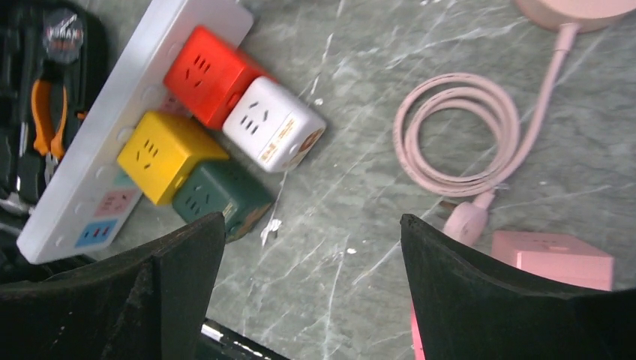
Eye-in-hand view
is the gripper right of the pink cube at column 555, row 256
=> no
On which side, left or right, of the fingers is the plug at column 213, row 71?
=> left
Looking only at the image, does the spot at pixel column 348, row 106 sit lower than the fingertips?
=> no
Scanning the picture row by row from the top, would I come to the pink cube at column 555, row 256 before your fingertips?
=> no
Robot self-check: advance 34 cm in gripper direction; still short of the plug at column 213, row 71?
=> no
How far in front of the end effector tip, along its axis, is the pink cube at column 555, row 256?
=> 17 mm
